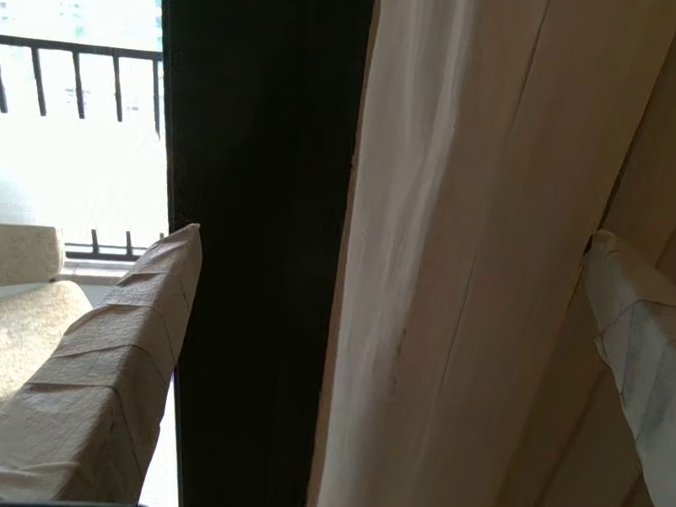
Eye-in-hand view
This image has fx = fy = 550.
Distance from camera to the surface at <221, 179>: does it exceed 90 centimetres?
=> No
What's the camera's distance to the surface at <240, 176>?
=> 39.5 centimetres from the camera.
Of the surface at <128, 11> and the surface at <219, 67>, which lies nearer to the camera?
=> The surface at <219, 67>, by the look of it.
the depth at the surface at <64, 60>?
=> It's 187.3 centimetres away.
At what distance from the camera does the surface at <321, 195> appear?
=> Close to 40.7 centimetres.
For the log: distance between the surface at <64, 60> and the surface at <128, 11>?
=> About 27.2 centimetres.
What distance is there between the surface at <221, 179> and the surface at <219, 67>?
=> 7.5 centimetres or so.
